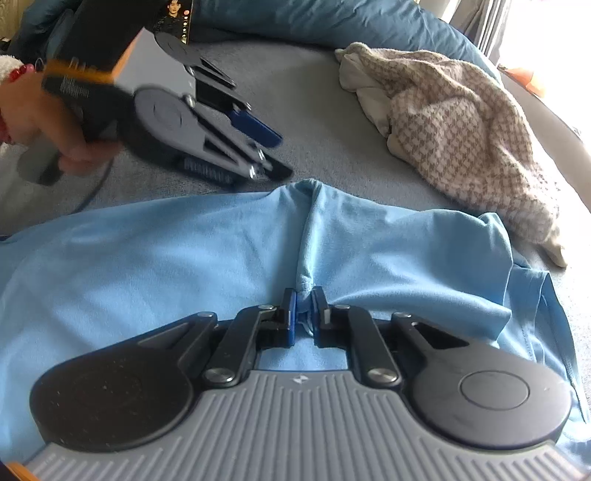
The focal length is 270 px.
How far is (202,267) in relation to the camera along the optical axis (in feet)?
0.540

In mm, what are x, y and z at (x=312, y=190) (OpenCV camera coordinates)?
(10, -32, 213)

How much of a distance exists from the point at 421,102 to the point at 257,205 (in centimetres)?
25.3

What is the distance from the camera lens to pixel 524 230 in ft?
0.767

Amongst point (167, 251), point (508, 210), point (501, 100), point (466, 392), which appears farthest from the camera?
point (501, 100)

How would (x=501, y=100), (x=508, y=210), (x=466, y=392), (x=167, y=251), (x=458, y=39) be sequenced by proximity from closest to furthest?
(x=466, y=392) < (x=167, y=251) < (x=508, y=210) < (x=501, y=100) < (x=458, y=39)

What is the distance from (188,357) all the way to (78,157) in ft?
0.526

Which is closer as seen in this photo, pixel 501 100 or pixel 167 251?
pixel 167 251

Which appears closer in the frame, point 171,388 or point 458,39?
point 171,388

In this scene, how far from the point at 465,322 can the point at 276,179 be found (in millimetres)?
179

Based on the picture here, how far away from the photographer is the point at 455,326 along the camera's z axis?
0.150 m

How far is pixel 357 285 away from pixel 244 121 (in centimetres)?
15.2

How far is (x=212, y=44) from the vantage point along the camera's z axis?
1.524 feet

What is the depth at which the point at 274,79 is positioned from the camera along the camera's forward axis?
37.9cm

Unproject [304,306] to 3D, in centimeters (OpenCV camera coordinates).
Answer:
(0.2, 3.7, 13.7)

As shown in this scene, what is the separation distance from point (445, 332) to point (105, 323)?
0.555ft

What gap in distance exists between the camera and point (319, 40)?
51.7 cm

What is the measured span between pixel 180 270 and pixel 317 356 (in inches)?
3.77

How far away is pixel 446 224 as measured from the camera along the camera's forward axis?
20.7cm

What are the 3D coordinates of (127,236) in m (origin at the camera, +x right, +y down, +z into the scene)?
(-0.118, 0.003, 0.164)

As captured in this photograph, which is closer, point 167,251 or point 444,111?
point 167,251

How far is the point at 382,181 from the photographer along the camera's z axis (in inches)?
10.39

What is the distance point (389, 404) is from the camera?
0.158ft
